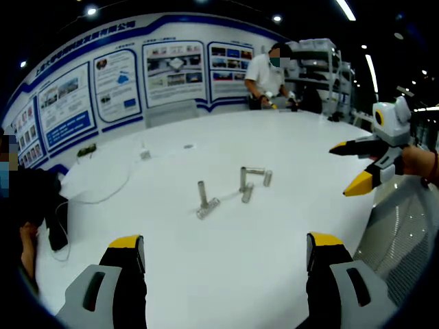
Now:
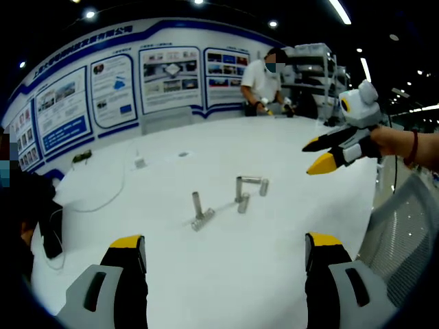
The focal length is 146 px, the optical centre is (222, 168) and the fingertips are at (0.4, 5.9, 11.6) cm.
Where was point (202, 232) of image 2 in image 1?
[207, 221]
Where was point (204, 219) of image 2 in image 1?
[209, 208]
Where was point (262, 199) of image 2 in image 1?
[266, 190]
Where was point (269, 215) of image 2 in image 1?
[273, 206]
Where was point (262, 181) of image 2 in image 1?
[266, 173]
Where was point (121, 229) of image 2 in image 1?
[127, 220]
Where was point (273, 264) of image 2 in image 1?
[277, 256]
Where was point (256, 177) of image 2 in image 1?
[260, 168]
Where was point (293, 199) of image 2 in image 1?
[296, 190]
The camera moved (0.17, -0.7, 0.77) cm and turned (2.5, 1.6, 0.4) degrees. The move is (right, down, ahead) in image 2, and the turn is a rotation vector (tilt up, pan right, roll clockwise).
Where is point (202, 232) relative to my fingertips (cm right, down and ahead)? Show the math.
Match in image 1: (207, 221)
Lens distortion: small
Without the rotation = (207, 221) rotated by (-2.5, -1.6, -0.4) degrees = (203, 229)
Shift in y = 229 - 232 = -3 px, too small to triangulate
Depth by eye ≈ 23.7 cm
Right of the camera ≈ -3.5 cm
Down from the camera ≈ 11.4 cm
From the fingertips = (right, down, depth) - fingertips = (-3.5, 11.4, 23.7) - (0.4, 5.9, 11.6) = (-3.9, 5.5, 12.1) cm
Between the fingers? no
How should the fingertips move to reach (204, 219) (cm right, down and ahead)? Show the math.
Match in image 1: (209, 208)
Lens distortion: small
Without the rotation = (209, 208) rotated by (-2.5, -1.6, -0.4) degrees = (205, 215)
Shift in y = 215 - 219 = -4 px, too small to triangulate
Depth by eye ≈ 26.2 cm
Right of the camera ≈ -3.4 cm
Down from the camera ≈ 9.8 cm
From the fingertips = (right, down, depth) - fingertips = (-3.4, 9.8, 26.2) - (0.4, 5.9, 11.6) = (-3.8, 3.9, 14.6) cm
Between the fingers? no
